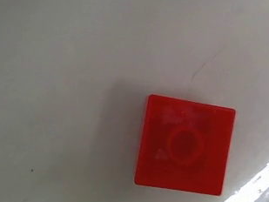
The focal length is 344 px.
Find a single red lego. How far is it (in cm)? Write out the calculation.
Position in the image: (185, 144)
Edge pixels: (176, 189), (192, 101)
Apparent size = sqrt((192 - 176)^2 + (189 - 101)^2) = 89 px
Real size: about 3.2 cm
Depth = focal length * real size / apparent size = 344 * 3.2 / 89 = 12.4 cm
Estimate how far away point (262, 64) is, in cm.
14.8
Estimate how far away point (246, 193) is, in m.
0.148
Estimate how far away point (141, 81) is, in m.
0.141
